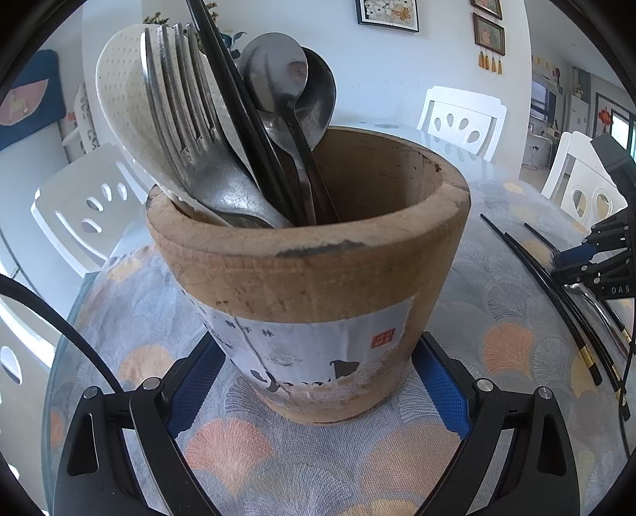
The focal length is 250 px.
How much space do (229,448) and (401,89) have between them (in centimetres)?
112.6

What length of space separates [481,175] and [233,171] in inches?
17.98

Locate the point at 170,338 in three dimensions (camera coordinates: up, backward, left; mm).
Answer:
(-56, -158, 111)

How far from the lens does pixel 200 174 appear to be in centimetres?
5.4

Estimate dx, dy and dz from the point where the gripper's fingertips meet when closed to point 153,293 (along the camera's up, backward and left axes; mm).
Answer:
(8, -64, 154)

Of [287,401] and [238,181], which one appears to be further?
[287,401]

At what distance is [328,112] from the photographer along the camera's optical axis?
83 millimetres

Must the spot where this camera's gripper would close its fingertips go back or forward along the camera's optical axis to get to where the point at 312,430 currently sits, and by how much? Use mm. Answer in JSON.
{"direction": "back", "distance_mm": 21}

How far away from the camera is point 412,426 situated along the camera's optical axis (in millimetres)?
103

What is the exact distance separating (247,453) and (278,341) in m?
0.103

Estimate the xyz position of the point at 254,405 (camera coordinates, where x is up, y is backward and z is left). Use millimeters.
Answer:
(-81, -122, 35)

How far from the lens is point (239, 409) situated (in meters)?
0.119

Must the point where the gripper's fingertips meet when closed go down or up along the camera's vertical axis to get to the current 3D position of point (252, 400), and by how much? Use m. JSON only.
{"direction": "down", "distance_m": 0.044}

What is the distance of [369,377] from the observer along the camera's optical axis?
0.229 ft

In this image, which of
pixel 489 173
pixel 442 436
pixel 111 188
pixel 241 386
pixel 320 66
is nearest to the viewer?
pixel 320 66

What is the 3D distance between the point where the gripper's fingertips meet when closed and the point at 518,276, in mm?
197

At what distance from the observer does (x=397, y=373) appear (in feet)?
0.295

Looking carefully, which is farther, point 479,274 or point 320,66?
point 479,274

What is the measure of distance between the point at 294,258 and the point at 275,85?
0.077 meters

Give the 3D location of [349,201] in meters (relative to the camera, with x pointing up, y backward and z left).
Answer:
(0.028, -0.105, -0.015)

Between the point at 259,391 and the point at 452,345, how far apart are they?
0.401 ft

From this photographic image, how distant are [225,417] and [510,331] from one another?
7.95 inches

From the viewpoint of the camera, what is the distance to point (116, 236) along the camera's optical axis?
1.327 ft

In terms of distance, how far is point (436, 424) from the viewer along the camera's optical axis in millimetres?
101

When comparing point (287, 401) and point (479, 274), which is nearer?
point (287, 401)

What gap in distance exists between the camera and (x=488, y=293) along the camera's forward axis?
0.164 metres

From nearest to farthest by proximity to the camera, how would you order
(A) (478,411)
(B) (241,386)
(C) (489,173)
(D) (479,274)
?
(A) (478,411)
(B) (241,386)
(D) (479,274)
(C) (489,173)
